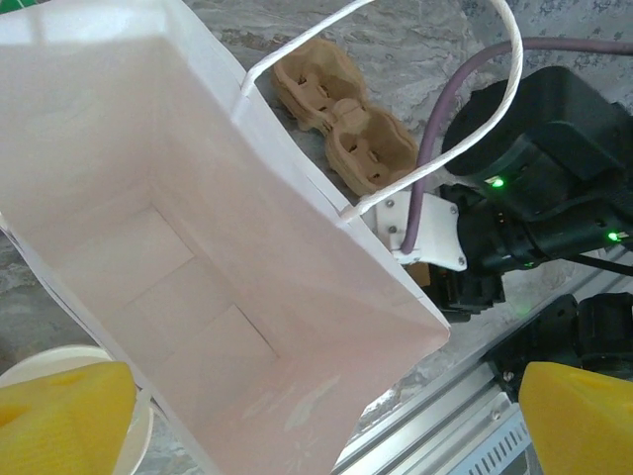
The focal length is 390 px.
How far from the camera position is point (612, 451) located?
0.065m

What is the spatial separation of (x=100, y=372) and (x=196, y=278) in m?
0.325

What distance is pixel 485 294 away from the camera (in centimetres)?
29.5

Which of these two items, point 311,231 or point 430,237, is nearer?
point 311,231

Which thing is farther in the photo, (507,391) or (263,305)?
(507,391)

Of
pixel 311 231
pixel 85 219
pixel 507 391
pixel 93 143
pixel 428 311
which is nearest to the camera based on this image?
pixel 428 311

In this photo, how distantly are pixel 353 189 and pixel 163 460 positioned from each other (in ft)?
1.074

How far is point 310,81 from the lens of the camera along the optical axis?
0.503 meters

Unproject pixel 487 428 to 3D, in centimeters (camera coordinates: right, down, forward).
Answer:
(20.1, 23.2, 46.7)

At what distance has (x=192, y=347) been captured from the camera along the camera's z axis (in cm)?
37.5

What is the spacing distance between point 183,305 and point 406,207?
0.798 ft

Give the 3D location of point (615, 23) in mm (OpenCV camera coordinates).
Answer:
(464, -338, 606)

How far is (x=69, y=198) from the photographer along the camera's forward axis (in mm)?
291

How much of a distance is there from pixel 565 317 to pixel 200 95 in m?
0.510

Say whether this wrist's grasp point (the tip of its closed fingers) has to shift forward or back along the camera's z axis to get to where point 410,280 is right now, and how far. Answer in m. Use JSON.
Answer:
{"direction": "forward", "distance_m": 0.087}

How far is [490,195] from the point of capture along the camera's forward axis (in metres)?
0.217

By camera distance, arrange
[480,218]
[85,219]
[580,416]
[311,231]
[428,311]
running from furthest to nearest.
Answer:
[85,219]
[480,218]
[311,231]
[428,311]
[580,416]

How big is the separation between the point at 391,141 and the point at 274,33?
0.230 meters

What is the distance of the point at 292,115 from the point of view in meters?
0.502

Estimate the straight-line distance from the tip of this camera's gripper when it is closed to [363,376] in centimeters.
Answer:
11.9

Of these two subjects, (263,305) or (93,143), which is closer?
(93,143)

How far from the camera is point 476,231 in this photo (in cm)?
27.6

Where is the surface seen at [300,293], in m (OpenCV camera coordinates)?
(-0.015, 0.038, 0.268)

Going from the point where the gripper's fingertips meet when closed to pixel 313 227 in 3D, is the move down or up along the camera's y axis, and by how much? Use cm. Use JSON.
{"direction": "up", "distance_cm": 4.1}

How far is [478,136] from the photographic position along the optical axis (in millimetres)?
168

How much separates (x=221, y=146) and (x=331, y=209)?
0.281 feet

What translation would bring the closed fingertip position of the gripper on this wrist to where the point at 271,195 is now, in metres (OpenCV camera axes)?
(-0.029, -0.058, 0.121)
